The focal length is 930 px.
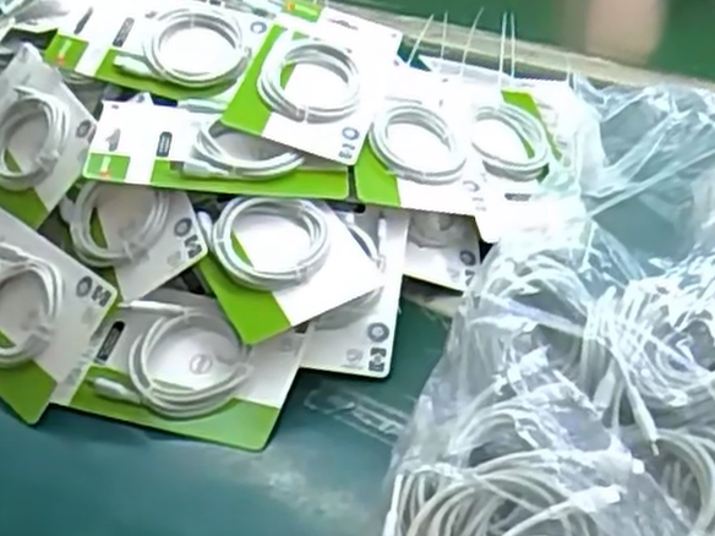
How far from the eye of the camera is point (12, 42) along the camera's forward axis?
846 millimetres

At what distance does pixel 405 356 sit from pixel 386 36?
29.6cm

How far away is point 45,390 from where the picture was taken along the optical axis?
611 millimetres

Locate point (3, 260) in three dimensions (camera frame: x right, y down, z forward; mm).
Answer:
(-253, -6, 673)

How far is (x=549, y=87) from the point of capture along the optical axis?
1.005 metres

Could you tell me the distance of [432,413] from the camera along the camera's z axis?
1.723 feet

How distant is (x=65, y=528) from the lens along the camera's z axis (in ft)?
1.711

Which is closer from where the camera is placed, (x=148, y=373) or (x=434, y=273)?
(x=148, y=373)

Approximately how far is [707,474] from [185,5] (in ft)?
1.794

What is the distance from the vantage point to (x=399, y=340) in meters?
0.661

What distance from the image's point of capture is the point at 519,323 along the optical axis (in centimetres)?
51.1

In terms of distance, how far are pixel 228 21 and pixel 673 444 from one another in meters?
0.485

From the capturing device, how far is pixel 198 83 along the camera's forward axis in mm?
746

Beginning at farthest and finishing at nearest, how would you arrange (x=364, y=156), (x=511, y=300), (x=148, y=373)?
(x=364, y=156)
(x=148, y=373)
(x=511, y=300)

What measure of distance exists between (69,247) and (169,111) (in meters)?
0.129

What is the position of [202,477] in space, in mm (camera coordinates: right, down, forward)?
(-91, 124, 554)

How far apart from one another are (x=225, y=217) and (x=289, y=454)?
178 millimetres

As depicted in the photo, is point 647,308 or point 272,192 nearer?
point 647,308

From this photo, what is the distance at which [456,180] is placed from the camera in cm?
70.2

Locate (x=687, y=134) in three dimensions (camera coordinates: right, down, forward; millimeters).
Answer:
(211, -86, 592)

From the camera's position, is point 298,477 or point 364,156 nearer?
point 298,477

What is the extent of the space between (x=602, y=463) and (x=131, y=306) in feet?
1.067

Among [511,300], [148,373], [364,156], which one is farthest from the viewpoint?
[364,156]
